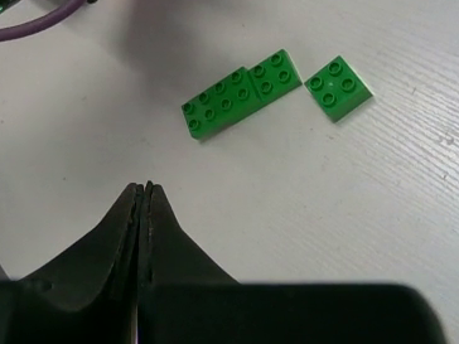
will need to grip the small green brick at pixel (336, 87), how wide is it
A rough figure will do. 3cm.
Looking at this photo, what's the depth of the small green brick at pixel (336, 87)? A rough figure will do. 34cm.
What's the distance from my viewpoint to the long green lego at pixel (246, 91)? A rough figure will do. 38cm.
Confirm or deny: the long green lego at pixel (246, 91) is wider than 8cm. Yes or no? No.
